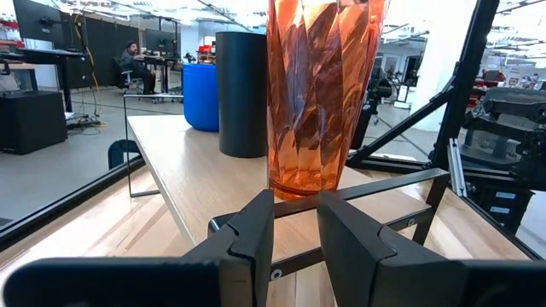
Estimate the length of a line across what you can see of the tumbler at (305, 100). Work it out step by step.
Real span: about 6.8 cm
Opposite edges: (268, 100), (361, 100)
Span in pixels = 361 - 268 = 93 px
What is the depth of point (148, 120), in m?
0.427
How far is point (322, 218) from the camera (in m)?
0.097
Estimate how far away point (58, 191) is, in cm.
224.0
